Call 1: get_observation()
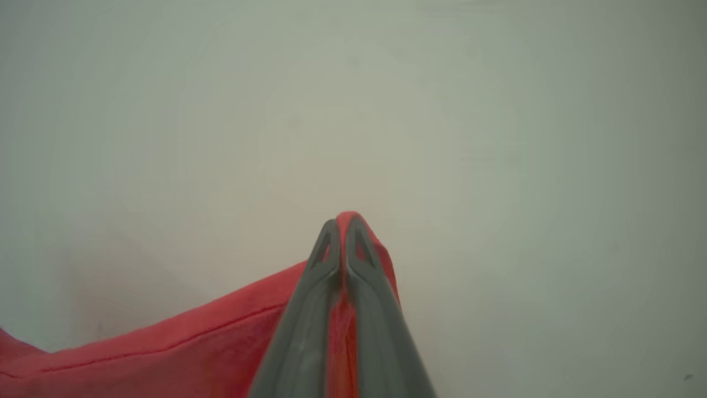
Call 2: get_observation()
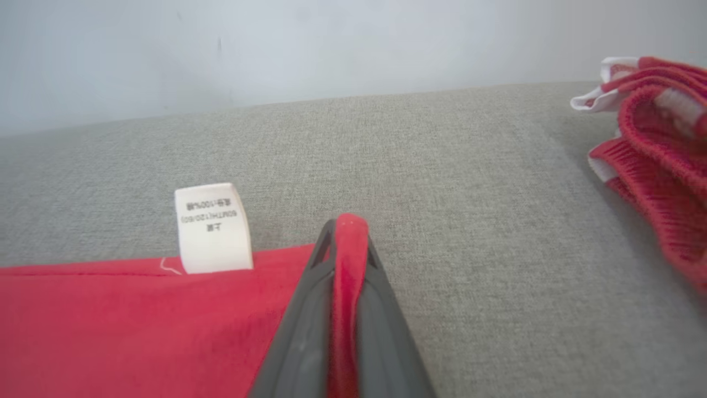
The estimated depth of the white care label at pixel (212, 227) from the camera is 11.2 cm.
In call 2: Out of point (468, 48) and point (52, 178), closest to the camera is point (52, 178).
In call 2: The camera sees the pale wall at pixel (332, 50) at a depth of 33.4 cm.
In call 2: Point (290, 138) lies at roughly 18.9 cm from the camera.
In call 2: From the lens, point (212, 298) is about 11.2 cm away.
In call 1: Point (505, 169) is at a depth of 26.8 cm.
